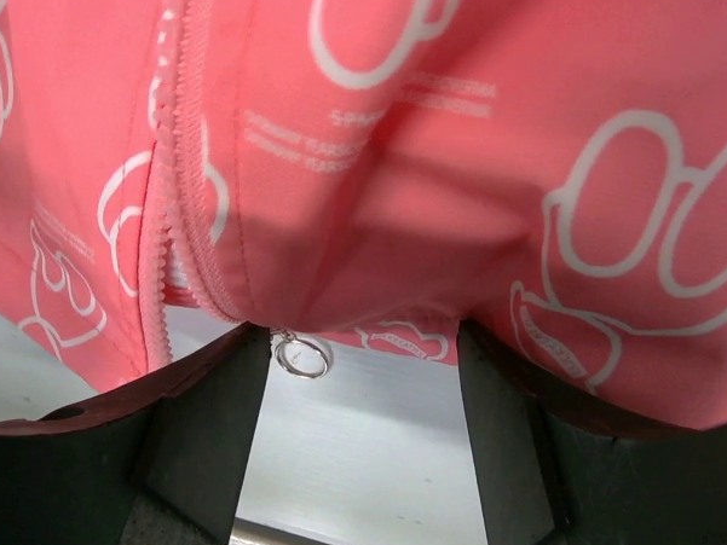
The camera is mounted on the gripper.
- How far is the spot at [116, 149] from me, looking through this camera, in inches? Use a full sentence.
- The range from the camera to the spot at [116, 149] is 4.3 inches.
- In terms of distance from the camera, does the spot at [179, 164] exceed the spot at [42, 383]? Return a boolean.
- false
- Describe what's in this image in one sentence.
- Two dark gripper fingers are at a pink fabric item with white line drawings and a pink zip, with a small silver ring showing below it against a pale surface.
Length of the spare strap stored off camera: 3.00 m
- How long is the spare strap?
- 3.00 m
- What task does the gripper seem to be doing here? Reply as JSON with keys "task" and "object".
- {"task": "grasping or handling", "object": "pink printed fabric item with a zip"}
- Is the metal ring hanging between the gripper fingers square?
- No, the metal ring is round.
